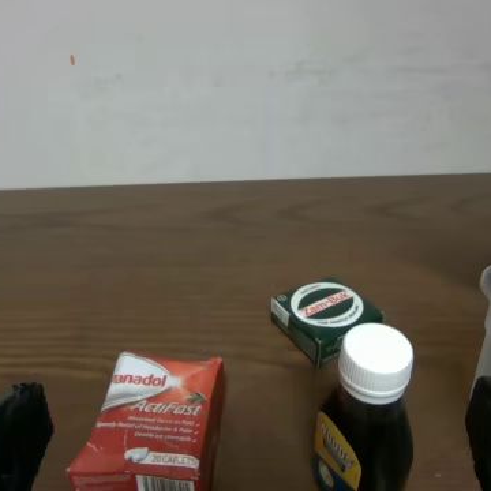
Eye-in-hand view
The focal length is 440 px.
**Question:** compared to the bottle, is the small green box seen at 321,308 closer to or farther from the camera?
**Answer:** Farther

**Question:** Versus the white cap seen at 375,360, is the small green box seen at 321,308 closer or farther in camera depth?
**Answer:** Farther

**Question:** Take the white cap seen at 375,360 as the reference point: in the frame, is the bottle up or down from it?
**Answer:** Down

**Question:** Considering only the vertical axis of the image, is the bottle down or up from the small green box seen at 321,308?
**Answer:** Down

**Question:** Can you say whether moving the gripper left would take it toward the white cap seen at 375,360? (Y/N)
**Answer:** N

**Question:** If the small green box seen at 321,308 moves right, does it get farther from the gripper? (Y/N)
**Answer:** Y

